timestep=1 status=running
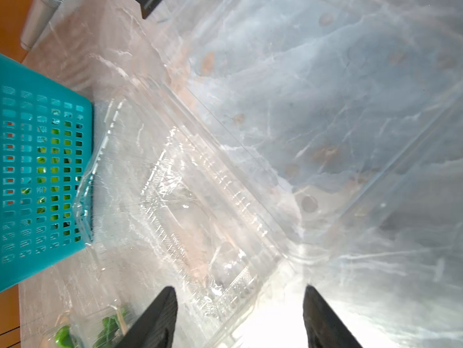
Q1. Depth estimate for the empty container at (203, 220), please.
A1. around 19 cm

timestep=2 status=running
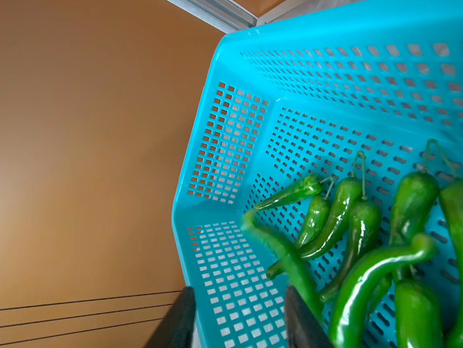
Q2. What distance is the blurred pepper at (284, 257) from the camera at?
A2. around 21 cm

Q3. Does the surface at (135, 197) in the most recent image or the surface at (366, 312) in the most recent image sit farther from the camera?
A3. the surface at (135, 197) in the most recent image

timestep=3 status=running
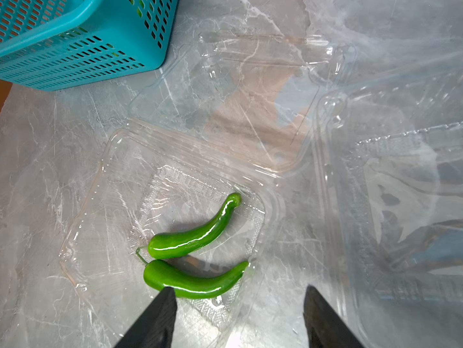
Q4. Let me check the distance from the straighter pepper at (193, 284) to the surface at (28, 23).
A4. around 51 cm

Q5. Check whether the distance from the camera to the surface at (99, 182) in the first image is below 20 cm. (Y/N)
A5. N

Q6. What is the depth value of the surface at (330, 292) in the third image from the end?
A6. around 13 cm

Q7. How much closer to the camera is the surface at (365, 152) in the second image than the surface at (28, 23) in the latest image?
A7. 20 cm

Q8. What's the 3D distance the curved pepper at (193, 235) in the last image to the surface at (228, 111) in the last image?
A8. around 12 cm

